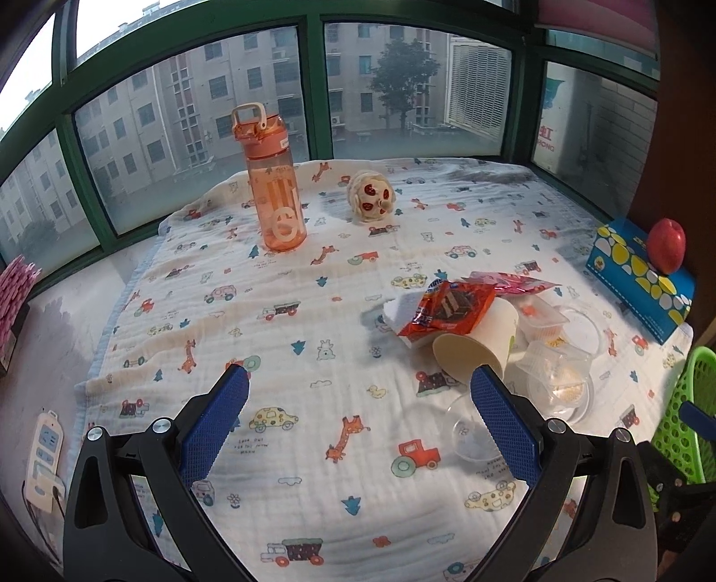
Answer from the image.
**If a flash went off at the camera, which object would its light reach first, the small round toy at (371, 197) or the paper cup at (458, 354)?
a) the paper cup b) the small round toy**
a

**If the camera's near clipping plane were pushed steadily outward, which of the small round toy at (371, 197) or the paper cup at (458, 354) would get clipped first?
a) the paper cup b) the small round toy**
a

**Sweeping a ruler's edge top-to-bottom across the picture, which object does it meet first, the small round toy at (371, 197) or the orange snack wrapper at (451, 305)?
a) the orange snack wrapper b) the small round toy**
b

